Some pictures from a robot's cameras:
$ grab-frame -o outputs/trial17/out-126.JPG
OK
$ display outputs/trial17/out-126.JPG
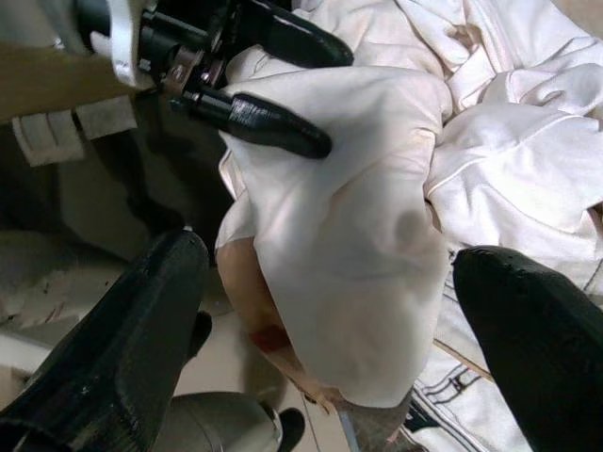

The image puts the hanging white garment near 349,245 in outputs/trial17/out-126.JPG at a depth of eighteen centimetres.
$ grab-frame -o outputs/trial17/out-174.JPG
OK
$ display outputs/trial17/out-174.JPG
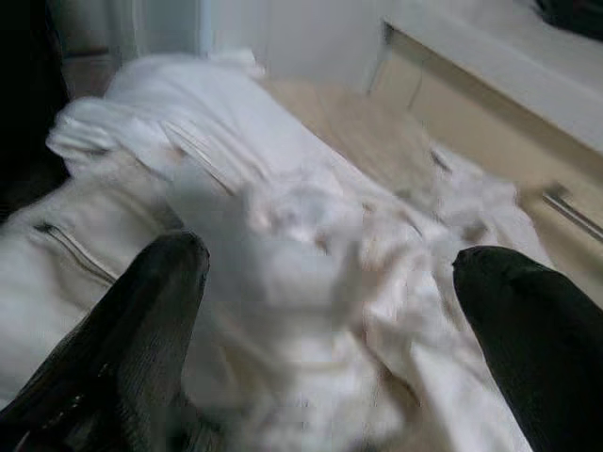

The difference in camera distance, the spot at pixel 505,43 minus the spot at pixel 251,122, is seven centimetres.
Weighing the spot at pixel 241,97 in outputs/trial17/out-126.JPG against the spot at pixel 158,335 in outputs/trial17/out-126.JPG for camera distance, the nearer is the spot at pixel 158,335 in outputs/trial17/out-126.JPG.
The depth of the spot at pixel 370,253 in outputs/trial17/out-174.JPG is eighteen centimetres.
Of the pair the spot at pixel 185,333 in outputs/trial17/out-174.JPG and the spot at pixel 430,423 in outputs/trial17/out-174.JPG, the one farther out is the spot at pixel 430,423 in outputs/trial17/out-174.JPG.
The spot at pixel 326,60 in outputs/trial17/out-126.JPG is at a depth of twenty-two centimetres.
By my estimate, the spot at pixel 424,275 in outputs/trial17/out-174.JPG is twenty centimetres from the camera.
